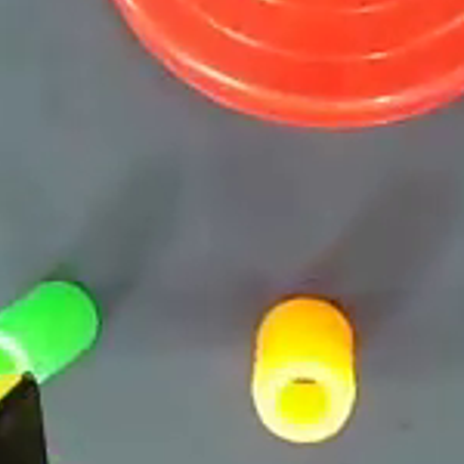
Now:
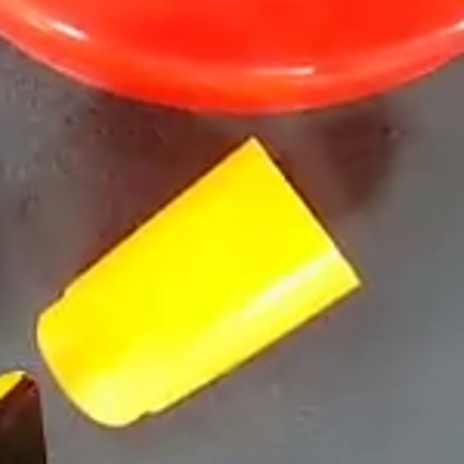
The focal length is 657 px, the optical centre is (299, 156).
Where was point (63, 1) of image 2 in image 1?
[196, 46]
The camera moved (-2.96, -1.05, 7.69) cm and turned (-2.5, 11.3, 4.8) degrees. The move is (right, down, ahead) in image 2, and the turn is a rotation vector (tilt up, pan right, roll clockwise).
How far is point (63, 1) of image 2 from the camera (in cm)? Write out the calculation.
In image 1: (196, 46)
Lens distortion: too large to triangulate
Estimated depth: about 10.2 cm
